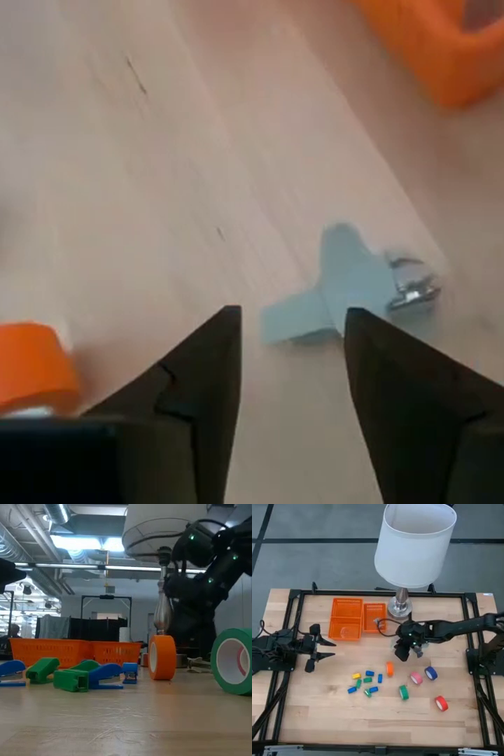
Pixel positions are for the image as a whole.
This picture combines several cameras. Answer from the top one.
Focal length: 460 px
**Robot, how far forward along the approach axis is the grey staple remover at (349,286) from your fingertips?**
about 4.0 cm

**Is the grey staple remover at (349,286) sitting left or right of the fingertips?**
right

